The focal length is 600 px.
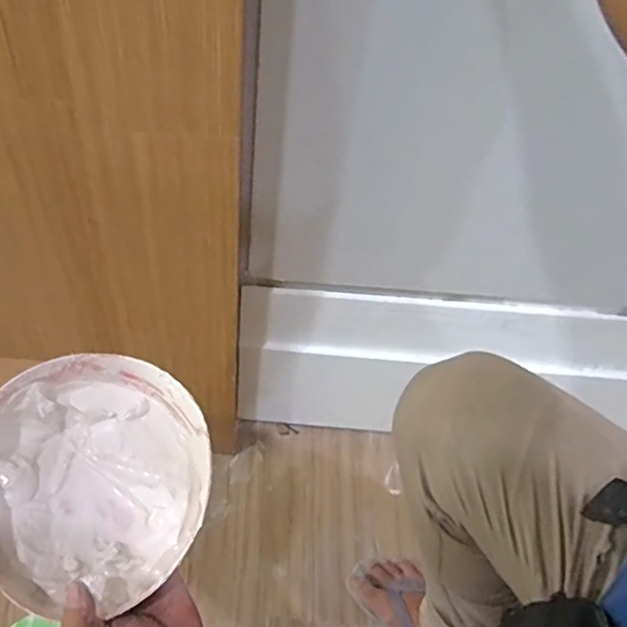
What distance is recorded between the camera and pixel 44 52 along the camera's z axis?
54.5cm

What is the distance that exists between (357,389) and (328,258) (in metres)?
0.24

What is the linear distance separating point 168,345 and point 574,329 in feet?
1.71

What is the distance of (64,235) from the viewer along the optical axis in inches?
27.02

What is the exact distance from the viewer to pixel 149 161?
0.55m

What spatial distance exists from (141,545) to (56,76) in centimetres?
44.0

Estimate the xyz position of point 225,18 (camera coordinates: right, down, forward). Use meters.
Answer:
(-0.070, -0.223, 0.476)

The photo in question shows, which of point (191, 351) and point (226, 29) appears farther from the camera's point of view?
point (191, 351)

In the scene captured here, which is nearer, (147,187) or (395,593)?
(147,187)

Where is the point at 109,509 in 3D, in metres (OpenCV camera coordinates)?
(-0.177, 0.169, 0.483)

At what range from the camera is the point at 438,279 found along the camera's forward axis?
786 mm

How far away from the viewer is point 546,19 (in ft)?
1.85

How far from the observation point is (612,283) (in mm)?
781

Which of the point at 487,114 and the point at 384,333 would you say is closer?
the point at 487,114

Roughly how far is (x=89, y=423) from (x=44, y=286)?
1.003 feet

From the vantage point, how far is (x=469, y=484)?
20.14 inches

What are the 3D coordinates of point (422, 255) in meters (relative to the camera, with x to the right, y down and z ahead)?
(0.125, -0.067, 0.764)

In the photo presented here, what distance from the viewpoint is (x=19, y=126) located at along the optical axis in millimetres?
592

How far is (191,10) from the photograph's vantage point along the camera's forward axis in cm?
46.9

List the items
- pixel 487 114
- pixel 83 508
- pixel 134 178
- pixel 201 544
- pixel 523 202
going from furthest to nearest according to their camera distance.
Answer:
pixel 201 544, pixel 523 202, pixel 487 114, pixel 134 178, pixel 83 508

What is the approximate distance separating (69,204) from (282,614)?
1.906 feet

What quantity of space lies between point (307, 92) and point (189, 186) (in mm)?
150

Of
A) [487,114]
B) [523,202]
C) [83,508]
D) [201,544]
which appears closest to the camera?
[83,508]
